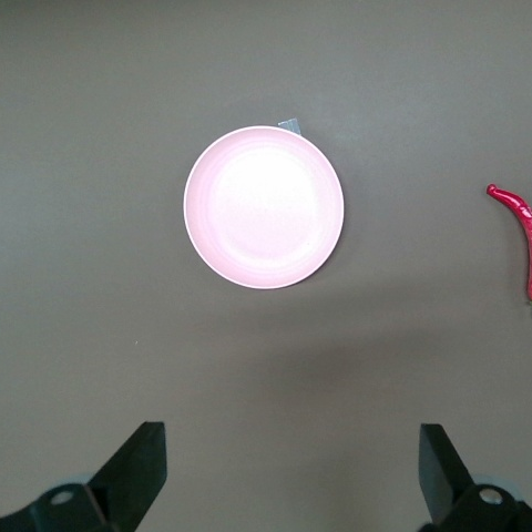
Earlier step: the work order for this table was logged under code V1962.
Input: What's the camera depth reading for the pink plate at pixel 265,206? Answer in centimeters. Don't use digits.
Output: Fifty-four centimetres
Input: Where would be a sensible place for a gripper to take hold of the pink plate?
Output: By its rim
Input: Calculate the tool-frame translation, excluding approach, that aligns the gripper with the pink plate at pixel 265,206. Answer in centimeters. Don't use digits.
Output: Left by six centimetres, then up by eleven centimetres
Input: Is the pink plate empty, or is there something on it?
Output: It's empty
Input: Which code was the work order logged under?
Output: V1962
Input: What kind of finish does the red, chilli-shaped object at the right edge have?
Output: It has a smooth, shiny finish.
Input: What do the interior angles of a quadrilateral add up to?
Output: They add up to 360 degrees.
